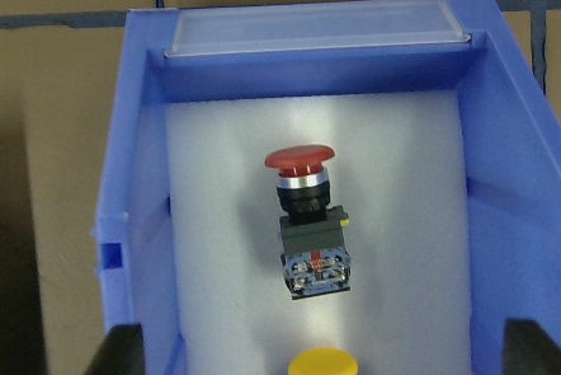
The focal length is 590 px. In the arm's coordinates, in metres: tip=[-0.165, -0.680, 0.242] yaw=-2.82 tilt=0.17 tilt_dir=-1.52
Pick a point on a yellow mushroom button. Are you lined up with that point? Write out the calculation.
Yellow mushroom button: at (323, 370)
Where the gripper would land: (286, 241)
Offset right in the image ≈ 0.019 m
Offset up in the image ≈ -0.073 m
Image right, in the arm's axes = (cos(yaw), sin(yaw)) = (cos(-2.82), sin(-2.82)) = (-0.949, -0.316)
Image up, in the arm's axes = (-sin(yaw), cos(yaw)) = (0.316, -0.949)
Move = offset right × image right + offset up × image up = 0.019 × (-0.949, -0.316) + (-0.073) × (0.316, -0.949) = (-0.041, 0.063) m
Target = tip + move = (-0.165, -0.680) + (-0.041, 0.063) = (-0.206, -0.617) m
Length of the move = √((-0.041)² + 0.063²) = 0.075 m
Lined up (within 0.02 m)? 0.075 ≥ 0.02, so no
